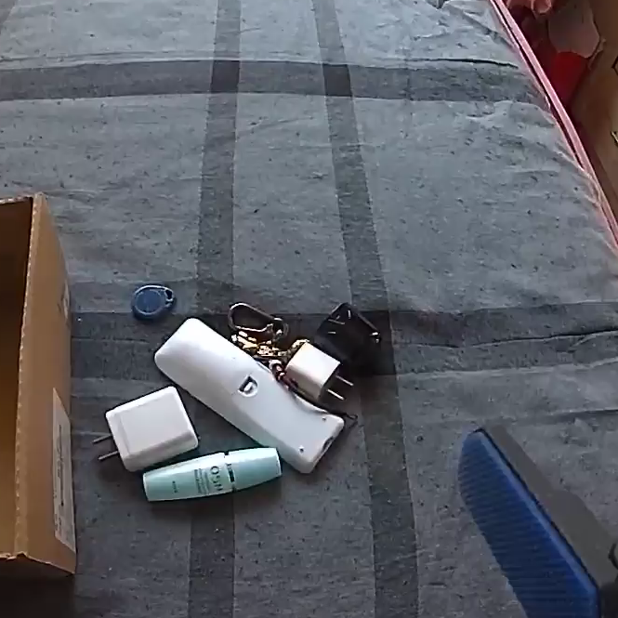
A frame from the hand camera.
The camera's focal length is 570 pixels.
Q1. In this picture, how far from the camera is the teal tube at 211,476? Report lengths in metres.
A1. 0.342 metres

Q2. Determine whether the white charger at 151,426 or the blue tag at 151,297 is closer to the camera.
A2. the white charger

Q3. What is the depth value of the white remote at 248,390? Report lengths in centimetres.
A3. 38.0 centimetres

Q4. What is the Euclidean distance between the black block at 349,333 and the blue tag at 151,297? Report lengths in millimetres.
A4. 150 millimetres

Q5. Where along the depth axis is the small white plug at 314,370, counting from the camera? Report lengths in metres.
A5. 0.383 metres

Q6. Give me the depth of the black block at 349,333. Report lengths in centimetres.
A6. 39.0 centimetres

